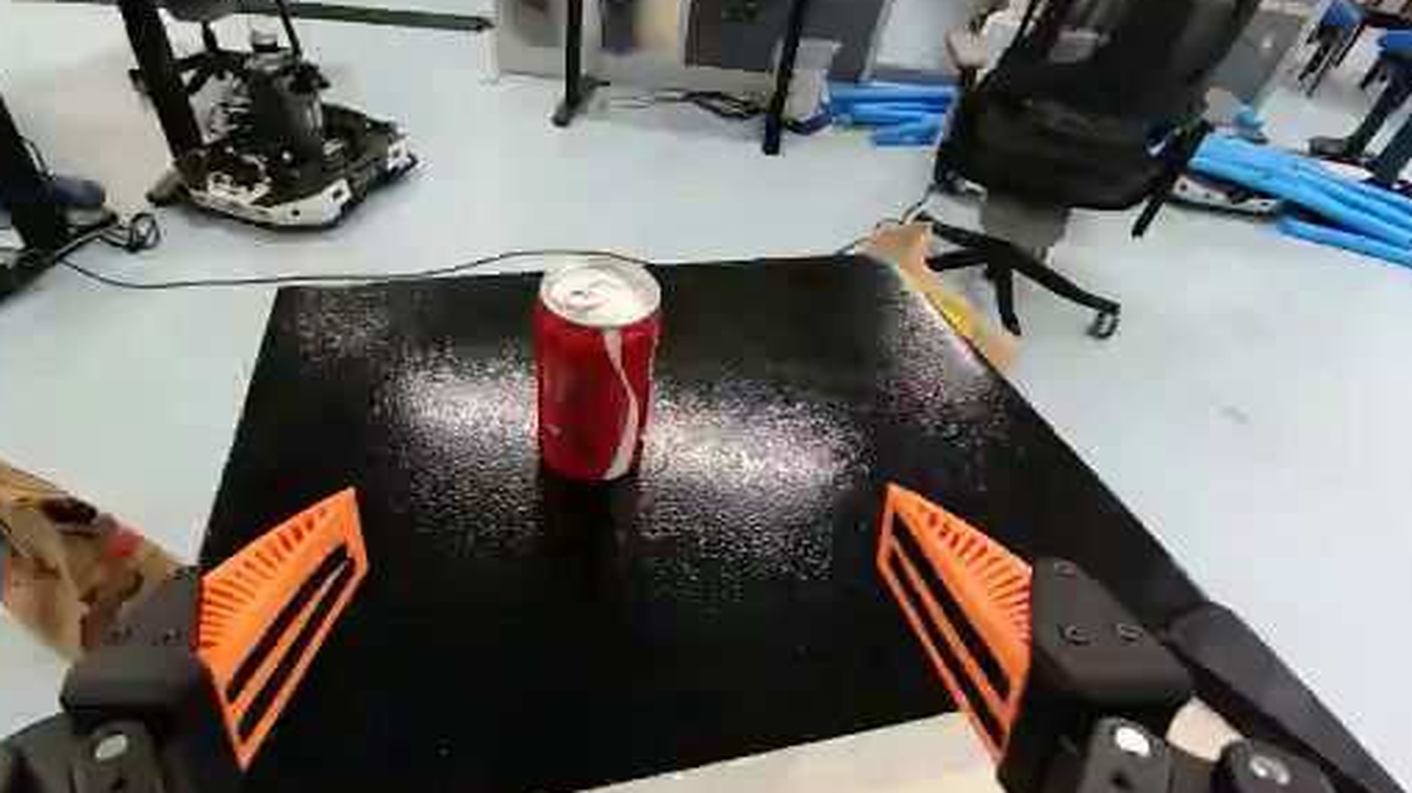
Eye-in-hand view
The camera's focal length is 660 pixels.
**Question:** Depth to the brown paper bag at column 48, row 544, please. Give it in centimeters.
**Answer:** 89.1

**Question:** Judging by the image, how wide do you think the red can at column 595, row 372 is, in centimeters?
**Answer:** 5.6

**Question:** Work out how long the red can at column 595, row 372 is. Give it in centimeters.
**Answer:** 11.7

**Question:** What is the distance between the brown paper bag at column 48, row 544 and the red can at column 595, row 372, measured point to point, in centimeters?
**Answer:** 100.1

